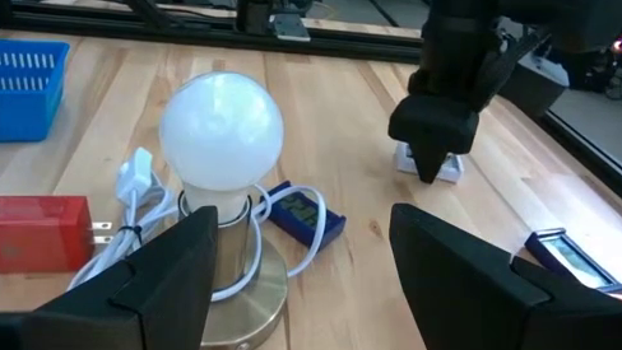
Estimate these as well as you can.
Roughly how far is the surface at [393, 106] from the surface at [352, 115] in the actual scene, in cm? Roughly 6.9 centimeters.
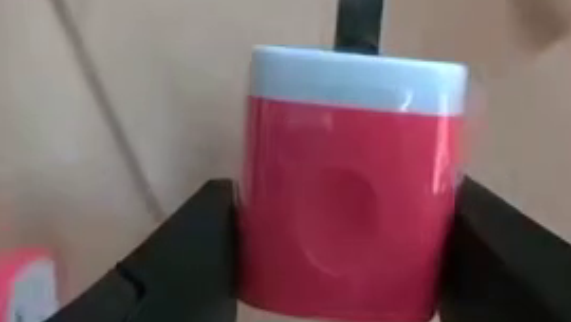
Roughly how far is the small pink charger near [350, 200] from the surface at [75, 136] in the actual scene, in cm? Roughly 7.0 centimeters.
